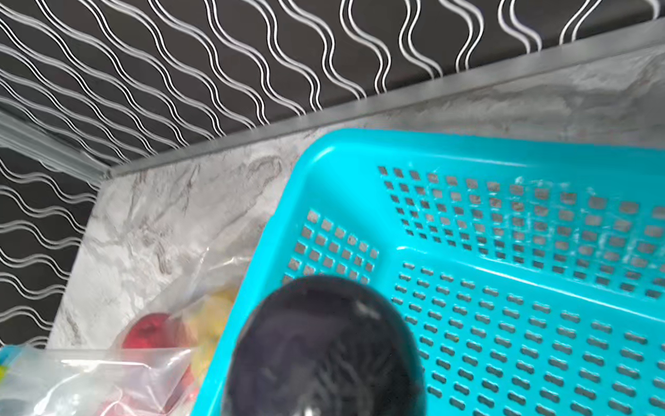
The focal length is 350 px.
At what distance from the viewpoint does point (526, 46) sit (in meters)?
0.315

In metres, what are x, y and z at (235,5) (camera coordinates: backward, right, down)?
(-0.328, -0.089, -0.170)

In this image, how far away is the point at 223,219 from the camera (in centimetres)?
41.4

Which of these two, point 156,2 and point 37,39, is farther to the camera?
point 37,39

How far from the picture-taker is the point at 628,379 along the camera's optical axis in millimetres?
190

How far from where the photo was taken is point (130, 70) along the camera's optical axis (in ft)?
1.402

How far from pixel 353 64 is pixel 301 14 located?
0.067 m

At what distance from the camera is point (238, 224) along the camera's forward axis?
15.62 inches

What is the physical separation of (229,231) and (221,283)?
0.192 ft

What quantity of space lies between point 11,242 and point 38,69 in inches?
11.04

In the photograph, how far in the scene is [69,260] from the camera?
61.9 cm

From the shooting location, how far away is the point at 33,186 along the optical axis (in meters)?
0.588

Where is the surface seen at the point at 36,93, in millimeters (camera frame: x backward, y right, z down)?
(-493, -416, -149)

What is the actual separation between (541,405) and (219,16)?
1.264ft

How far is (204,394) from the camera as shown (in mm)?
203

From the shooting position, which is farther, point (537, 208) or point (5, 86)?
point (5, 86)

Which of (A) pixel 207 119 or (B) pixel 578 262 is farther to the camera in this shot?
(A) pixel 207 119

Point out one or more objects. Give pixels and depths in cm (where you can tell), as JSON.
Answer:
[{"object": "teal basket", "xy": [602, 184], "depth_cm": 15.3}, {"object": "dark elongated vegetable", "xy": [323, 387]}]
